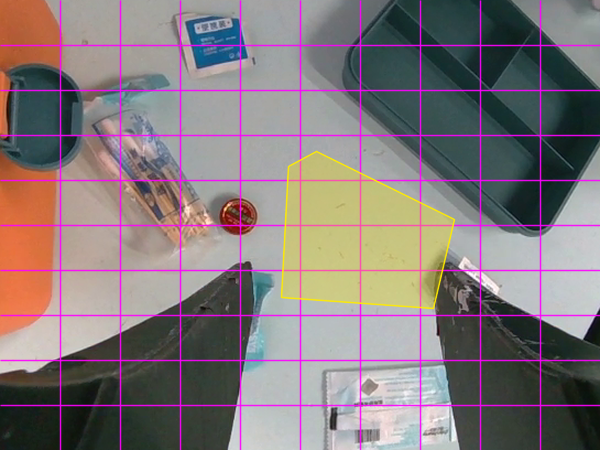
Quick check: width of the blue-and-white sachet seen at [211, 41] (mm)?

Around 48 millimeters.

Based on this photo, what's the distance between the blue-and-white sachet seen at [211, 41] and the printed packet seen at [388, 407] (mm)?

Around 301 millimeters.

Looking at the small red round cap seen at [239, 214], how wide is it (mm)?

Around 27 millimeters.

